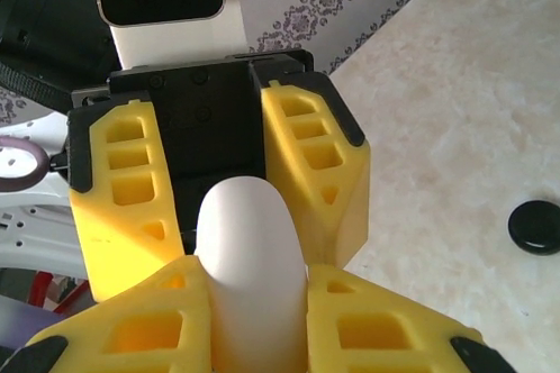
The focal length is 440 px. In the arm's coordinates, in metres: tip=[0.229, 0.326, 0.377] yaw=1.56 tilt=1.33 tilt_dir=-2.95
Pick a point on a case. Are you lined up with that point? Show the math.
Case: at (247, 280)
Spot straight below the gripper: (261, 288)
Offset right in the picture: about 0.008 m, ignoring height (the point only appears left of the landing spot because of the viewpoint)
Offset up in the picture: about -0.006 m
Picture right, in the arm's axes = (cos(yaw), sin(yaw)) = (cos(1.56), sin(1.56)) = (0.011, 1.000)
Picture up, in the arm's axes = (-sin(yaw), cos(yaw)) = (-1.000, 0.011)
Move = offset right * picture right + offset up * picture up = 0.008 * (0.011, 1.000) + (-0.006) * (-1.000, 0.011) = (0.006, 0.008) m
Goal = tip + move = (0.229, 0.326) + (0.006, 0.008) = (0.235, 0.334) m
Length of the move = sqrt(0.006^2 + 0.008^2) = 0.010 m
Lined up (within 0.02 m)? 0.010 < 0.02, so yes
